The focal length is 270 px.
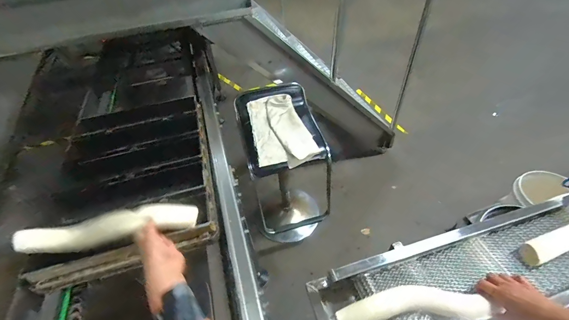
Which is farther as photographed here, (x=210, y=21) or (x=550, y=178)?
(x=550, y=178)

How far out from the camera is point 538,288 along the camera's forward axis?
583 mm

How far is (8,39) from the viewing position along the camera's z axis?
954 millimetres

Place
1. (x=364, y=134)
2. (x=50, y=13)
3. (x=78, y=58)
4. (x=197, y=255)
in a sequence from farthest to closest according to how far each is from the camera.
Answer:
(x=364, y=134), (x=78, y=58), (x=50, y=13), (x=197, y=255)

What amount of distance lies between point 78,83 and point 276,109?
2.697ft

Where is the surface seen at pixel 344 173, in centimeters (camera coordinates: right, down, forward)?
(40.7, 9.2, 185.3)

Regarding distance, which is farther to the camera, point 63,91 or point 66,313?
point 63,91

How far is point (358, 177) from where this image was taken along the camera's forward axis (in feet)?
6.083

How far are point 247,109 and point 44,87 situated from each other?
792mm

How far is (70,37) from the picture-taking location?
104.7 cm

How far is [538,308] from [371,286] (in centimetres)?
27.8

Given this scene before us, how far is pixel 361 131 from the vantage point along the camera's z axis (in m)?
1.756

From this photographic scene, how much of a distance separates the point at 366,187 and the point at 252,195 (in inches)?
31.27

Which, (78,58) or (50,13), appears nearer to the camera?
(50,13)

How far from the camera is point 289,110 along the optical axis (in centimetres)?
119.1

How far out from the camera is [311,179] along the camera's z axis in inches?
79.16

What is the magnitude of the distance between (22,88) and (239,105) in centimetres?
81.8

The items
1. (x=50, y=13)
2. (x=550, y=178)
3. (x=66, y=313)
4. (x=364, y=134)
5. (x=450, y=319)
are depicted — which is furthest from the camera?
(x=364, y=134)

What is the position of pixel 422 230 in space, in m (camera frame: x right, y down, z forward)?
(0.804, 0.411, 1.599)

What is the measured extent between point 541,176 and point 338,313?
138.3cm

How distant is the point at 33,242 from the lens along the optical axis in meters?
0.523

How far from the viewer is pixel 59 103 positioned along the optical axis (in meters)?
1.120

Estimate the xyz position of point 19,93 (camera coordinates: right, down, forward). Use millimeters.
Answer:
(-1011, -255, 1049)
